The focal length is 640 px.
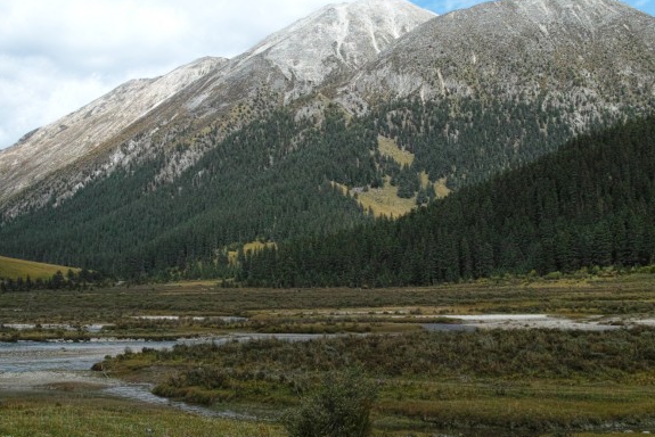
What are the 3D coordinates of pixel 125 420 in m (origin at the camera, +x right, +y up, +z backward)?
(-8.36, -8.31, -26.73)

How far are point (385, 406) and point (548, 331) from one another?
2575 cm

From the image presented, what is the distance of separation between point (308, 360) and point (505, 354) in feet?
44.2

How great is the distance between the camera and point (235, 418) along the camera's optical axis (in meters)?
30.4

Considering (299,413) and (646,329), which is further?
(646,329)

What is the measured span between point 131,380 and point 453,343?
23.3 metres

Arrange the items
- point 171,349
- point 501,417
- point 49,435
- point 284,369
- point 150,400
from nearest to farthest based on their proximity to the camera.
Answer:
point 49,435 → point 501,417 → point 150,400 → point 284,369 → point 171,349

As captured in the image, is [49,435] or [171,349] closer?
[49,435]

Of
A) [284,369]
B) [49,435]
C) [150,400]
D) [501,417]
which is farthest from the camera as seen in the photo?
[284,369]

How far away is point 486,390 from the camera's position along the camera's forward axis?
35371 mm

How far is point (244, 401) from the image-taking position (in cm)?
3533

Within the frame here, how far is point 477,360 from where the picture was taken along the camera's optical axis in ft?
142

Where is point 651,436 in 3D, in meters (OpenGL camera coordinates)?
(12.06, -8.11, -25.12)

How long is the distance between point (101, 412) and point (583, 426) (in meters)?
21.0

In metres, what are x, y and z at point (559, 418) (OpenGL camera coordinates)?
(9.98, -8.57, -28.75)

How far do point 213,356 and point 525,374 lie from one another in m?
23.6

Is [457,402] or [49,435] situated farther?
[457,402]

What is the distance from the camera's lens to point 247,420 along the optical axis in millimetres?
29719

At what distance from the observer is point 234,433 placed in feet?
79.3

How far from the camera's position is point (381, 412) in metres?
31.3

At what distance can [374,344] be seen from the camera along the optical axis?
163 ft

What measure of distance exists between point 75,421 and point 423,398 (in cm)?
1717

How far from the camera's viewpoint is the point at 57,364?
51.7 m
